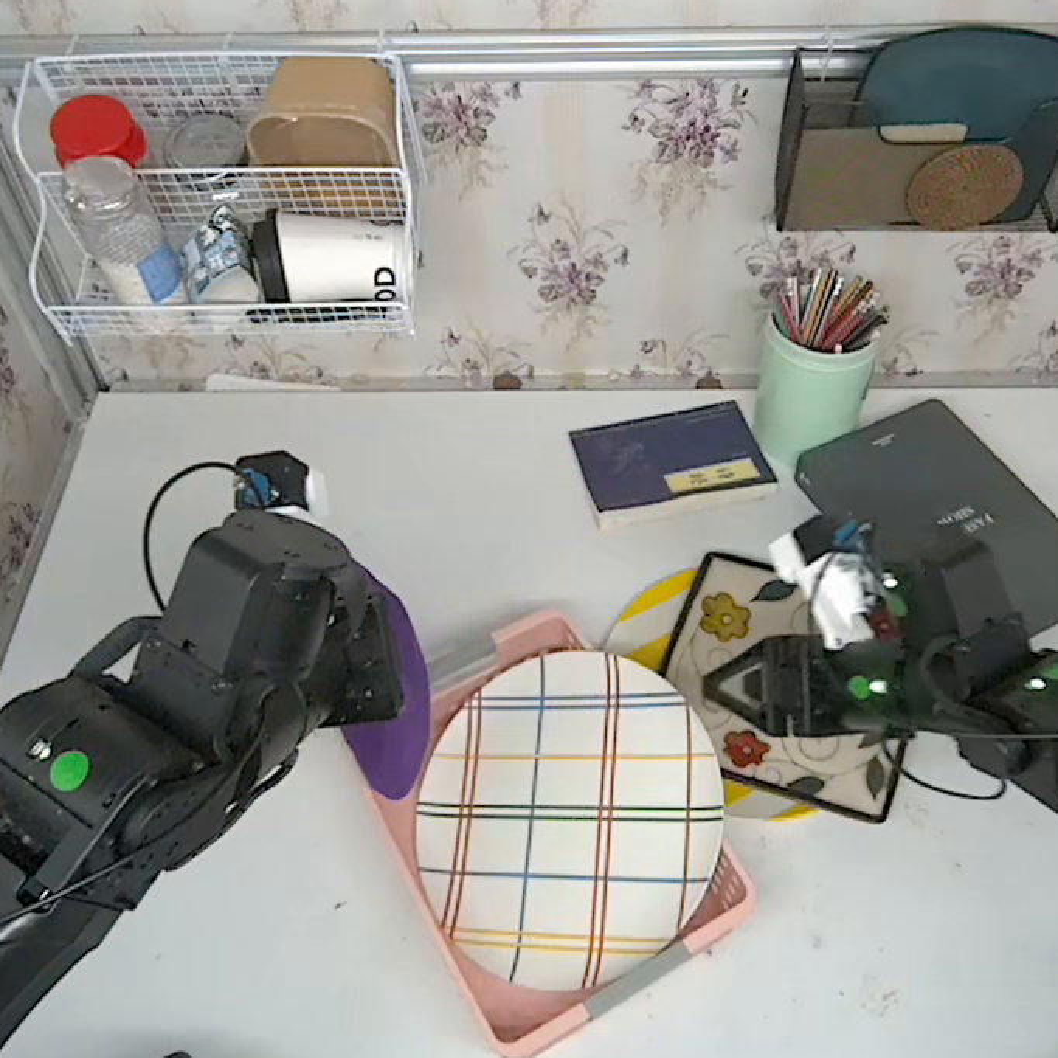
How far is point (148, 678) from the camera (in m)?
0.48
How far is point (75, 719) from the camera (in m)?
0.44
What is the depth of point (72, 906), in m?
0.41
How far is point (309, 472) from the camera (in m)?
0.61
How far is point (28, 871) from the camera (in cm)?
41.0
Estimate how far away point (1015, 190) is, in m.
0.99
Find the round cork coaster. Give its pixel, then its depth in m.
(957, 186), 0.996 m
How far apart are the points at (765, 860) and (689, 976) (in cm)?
11.4
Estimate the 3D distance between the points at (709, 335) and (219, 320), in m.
0.51
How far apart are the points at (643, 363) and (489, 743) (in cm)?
50.9
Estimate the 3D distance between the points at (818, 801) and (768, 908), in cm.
9.1
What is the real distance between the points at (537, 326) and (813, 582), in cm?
55.3
